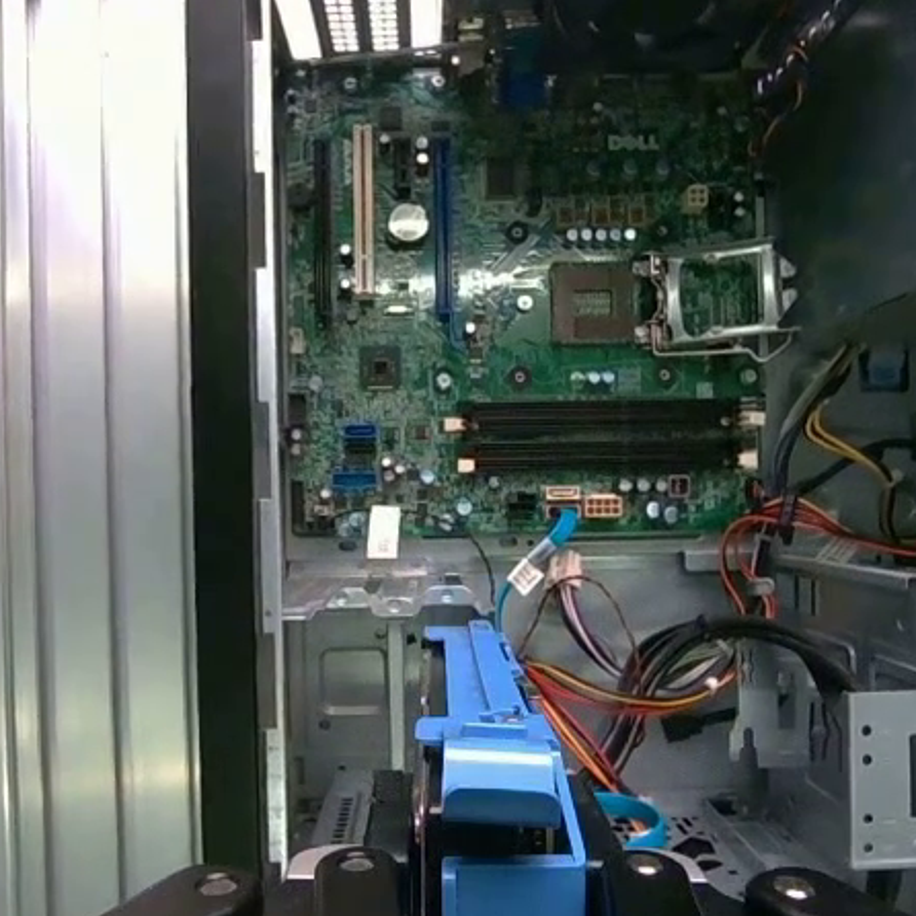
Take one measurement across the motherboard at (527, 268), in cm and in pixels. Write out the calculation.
Real size ≈ 22.8 cm
Opposite edges: (527, 89), (527, 532)
Apparent size = 532 - 89 = 443 px
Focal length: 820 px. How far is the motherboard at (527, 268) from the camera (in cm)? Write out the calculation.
Depth = focal length * real size / apparent size = 820 * 22.8 / 443 = 42.2 cm
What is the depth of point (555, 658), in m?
0.425
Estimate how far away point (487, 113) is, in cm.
42.1
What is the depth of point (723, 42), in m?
0.347
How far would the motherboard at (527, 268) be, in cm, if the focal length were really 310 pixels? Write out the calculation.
Depth = focal length * real size / apparent size = 310 * 22.8 / 443 = 16.0 cm
